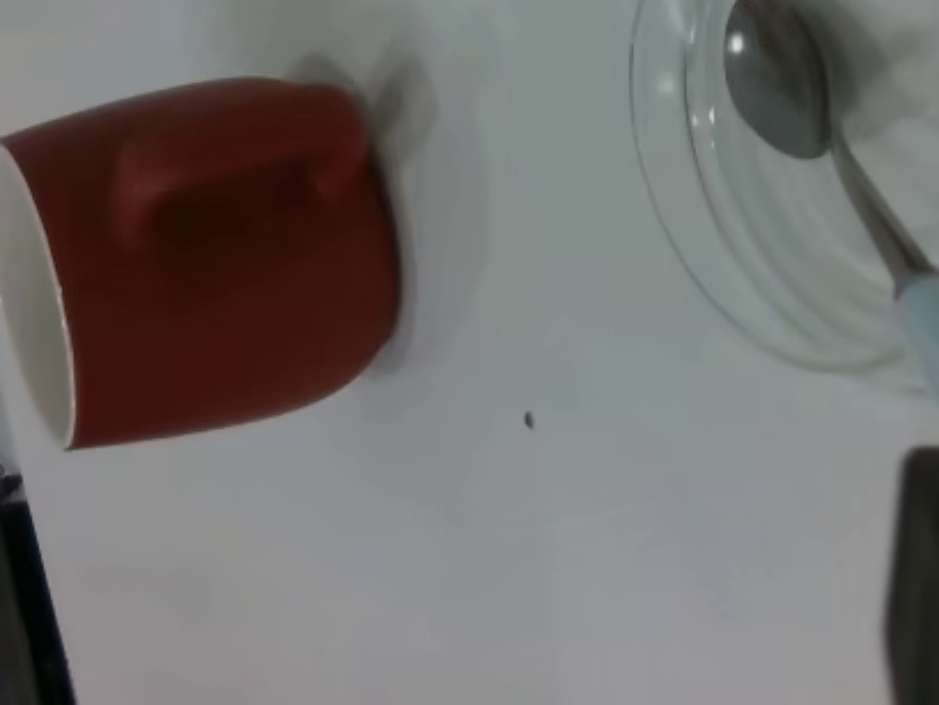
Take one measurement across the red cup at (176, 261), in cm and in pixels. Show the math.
True size ~ 11.1 cm
Opposite edges: (0, 297), (394, 218)
Size in the image = sqrt((394 - 0)**2 + (297 - 218)**2) = 402 px
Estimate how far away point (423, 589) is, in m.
0.402
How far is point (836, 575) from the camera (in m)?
0.248
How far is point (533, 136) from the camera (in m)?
0.305
